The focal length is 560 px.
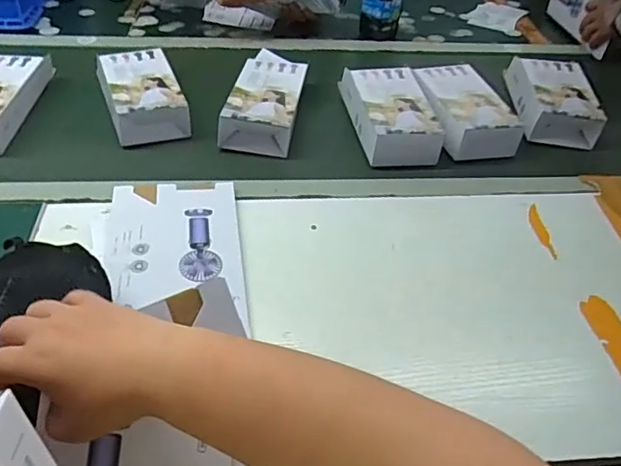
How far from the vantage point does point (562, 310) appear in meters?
0.589

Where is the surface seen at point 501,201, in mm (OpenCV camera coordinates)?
(237, -39, 691)

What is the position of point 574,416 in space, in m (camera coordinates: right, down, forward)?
(0.239, 0.166, 0.502)

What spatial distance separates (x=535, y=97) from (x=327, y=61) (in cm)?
34.3

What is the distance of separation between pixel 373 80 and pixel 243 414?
610 mm

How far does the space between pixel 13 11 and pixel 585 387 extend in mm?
1033

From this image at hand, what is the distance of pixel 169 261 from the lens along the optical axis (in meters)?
0.596

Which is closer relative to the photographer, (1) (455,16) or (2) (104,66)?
(2) (104,66)

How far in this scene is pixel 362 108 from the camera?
78.4cm

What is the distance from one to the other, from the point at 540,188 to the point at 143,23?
0.770m

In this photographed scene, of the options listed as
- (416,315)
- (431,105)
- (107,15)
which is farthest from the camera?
(107,15)

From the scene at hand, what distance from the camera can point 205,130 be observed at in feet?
2.592

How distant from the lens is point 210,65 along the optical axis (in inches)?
35.89

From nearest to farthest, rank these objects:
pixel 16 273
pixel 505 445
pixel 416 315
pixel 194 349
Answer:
pixel 505 445 < pixel 194 349 < pixel 16 273 < pixel 416 315

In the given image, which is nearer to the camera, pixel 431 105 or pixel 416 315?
pixel 416 315

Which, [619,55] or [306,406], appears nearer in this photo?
[306,406]

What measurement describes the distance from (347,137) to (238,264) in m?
0.297

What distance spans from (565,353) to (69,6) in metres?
1.065

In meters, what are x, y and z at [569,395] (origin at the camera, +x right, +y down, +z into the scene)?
(0.242, 0.152, 0.518)

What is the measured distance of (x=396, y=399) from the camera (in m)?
0.318

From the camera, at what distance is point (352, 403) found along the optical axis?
320 mm

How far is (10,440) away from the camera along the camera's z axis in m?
0.273

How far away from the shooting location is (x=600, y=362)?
0.543m
